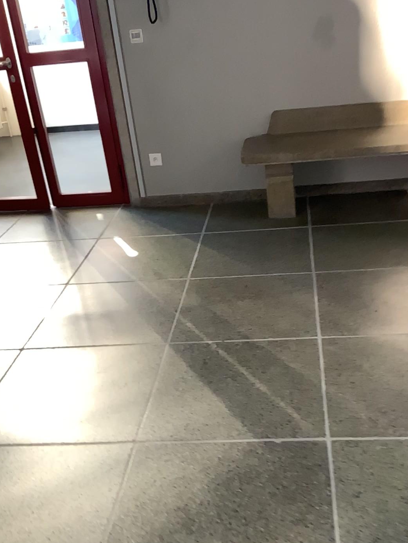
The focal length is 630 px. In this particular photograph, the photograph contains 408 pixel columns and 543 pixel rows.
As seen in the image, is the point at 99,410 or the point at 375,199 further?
the point at 375,199

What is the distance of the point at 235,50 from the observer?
417 cm

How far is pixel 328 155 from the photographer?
3.94 m

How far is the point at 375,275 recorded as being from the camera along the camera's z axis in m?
3.24

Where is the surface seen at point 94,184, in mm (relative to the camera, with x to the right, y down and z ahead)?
(-867, -684, 5047)

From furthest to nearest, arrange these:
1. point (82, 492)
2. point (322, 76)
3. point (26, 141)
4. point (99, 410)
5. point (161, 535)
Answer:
point (26, 141)
point (322, 76)
point (99, 410)
point (82, 492)
point (161, 535)

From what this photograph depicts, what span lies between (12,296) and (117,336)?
0.86m

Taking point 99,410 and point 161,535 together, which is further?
point 99,410

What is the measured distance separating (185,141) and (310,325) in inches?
82.4

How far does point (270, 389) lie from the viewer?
245 centimetres

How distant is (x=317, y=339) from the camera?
2.73m

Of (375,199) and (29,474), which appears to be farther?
(375,199)

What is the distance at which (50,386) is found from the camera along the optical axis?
2635 mm

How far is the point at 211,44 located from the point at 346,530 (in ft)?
10.8

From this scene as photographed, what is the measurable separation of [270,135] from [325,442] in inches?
104

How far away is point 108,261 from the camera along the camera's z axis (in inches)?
150

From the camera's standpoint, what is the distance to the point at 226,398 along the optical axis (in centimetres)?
243

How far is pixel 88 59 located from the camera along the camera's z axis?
171 inches

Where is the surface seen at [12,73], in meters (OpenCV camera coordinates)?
(-1.31, -1.35, 4.43)

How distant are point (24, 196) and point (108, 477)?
339 centimetres

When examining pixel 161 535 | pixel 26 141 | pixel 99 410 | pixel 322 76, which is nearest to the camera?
pixel 161 535

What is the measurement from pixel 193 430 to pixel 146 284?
1310mm

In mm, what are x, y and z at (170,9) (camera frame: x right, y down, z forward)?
(-212, -1677, 4111)
